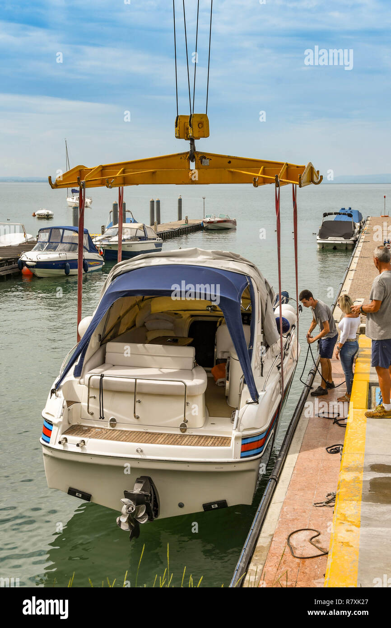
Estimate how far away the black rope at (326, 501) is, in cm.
633.6
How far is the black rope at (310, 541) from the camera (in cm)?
563.3
